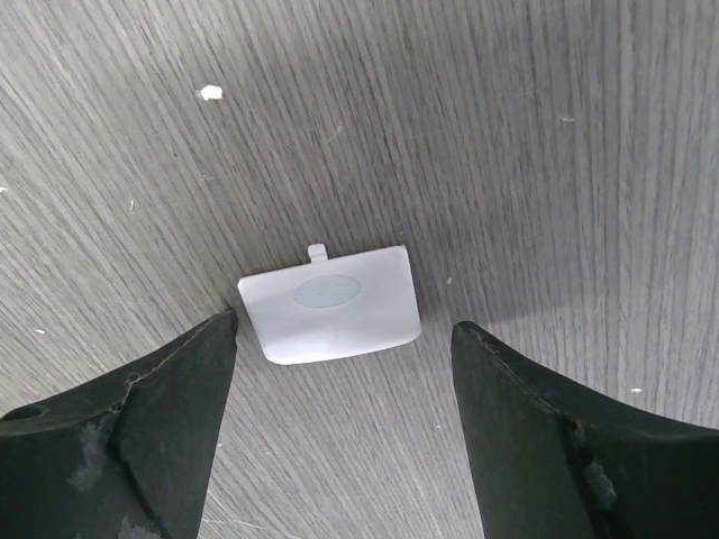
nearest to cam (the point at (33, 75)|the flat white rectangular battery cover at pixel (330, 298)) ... The point at (33, 75)
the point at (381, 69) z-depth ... 11 cm
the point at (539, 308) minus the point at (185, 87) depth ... 4 cm
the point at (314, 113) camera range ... 11 cm
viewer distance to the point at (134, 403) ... 8 cm
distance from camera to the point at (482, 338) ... 12 cm
